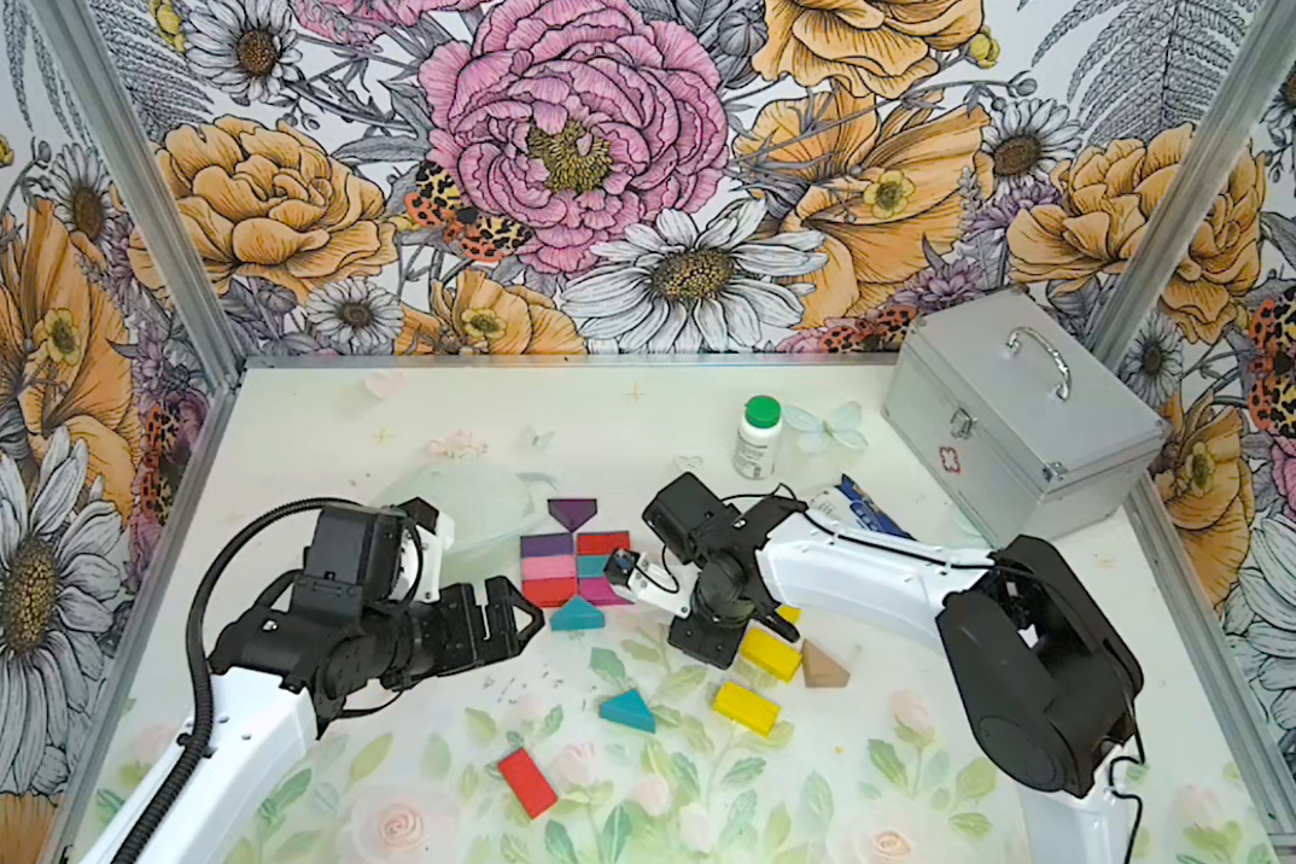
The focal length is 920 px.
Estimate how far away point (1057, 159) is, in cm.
104.9
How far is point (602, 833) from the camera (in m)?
0.851
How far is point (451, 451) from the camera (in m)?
1.146
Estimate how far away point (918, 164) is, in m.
1.050
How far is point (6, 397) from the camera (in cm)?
83.7
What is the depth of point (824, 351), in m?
1.286
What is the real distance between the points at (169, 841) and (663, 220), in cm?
84.7
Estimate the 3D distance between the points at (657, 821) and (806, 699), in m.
0.201
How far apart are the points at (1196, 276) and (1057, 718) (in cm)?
78.2
